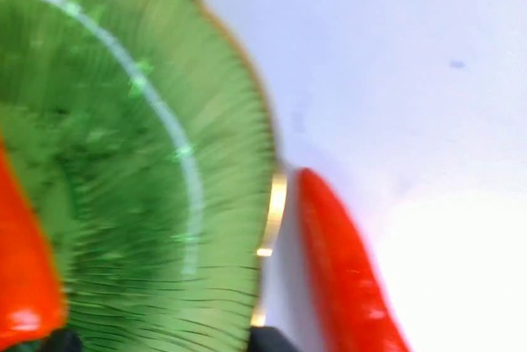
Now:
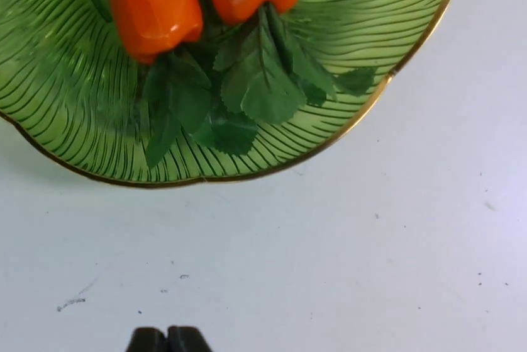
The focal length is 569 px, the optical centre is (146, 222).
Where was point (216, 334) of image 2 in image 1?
out of view
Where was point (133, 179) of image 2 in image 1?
out of view
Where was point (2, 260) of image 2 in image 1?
out of view
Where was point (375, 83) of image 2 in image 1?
out of view
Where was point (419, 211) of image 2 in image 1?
out of view
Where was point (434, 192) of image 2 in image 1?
out of view
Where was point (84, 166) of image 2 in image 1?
out of view
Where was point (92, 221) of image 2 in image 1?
out of view
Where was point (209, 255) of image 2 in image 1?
out of view
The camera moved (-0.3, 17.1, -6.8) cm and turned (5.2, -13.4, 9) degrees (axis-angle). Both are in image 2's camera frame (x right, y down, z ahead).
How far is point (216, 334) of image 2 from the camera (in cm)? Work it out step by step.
In image 1: out of view, so can't triangulate
Depth by eye ~ 29.4 cm
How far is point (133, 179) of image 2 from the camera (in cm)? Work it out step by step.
In image 1: out of view, so can't triangulate
Depth by eye ~ 25.9 cm
